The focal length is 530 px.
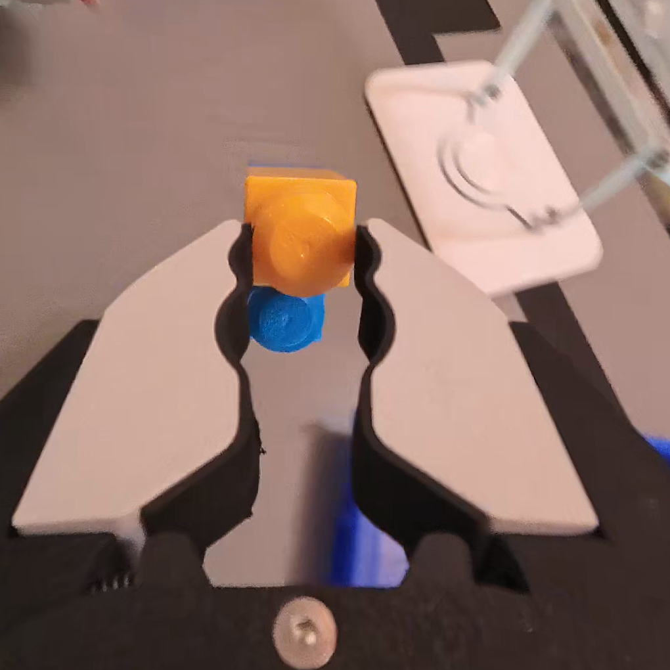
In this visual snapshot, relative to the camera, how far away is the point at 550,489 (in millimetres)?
71

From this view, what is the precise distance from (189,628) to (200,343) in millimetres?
45

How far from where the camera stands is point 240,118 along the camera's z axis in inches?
16.08

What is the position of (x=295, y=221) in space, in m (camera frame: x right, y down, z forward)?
(-0.010, -0.029, 0.125)

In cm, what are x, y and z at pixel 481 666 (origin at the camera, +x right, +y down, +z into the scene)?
(1.3, 2.9, 5.3)

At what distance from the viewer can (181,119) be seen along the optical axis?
1.288 feet

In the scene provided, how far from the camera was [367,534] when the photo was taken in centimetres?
31.3

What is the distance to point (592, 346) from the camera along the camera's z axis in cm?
45.2

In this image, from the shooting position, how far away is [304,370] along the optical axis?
37.3 cm

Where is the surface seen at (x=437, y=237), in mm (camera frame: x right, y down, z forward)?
(82, -84, 429)

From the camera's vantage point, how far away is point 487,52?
1.687ft

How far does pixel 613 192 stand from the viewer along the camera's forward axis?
50.7 centimetres

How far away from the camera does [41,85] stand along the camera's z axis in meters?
0.364
